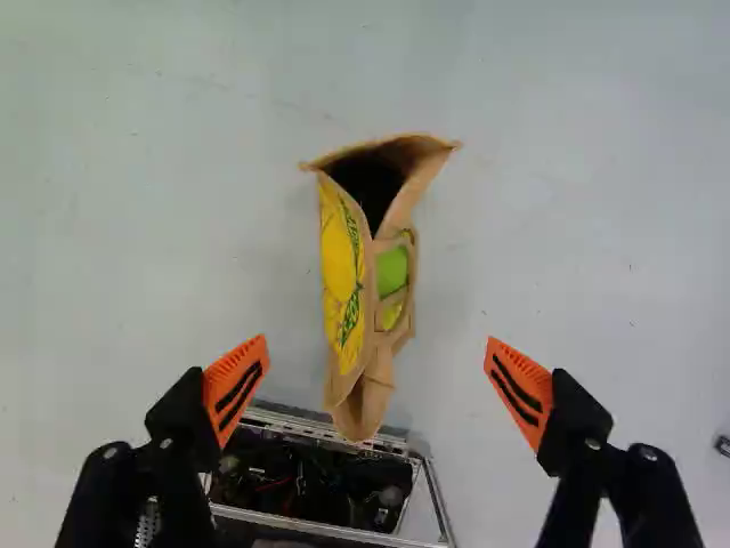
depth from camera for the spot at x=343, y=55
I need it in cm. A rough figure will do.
Approximately 59 centimetres.
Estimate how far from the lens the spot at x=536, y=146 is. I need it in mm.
It's about 647 millimetres away.
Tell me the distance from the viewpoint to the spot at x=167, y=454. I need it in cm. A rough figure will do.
I'd say 10 centimetres.
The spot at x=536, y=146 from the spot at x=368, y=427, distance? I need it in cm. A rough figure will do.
Roughly 72 centimetres in a straight line.
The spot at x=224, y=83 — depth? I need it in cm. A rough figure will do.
I'd say 59 centimetres.
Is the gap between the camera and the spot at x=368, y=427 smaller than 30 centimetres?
no
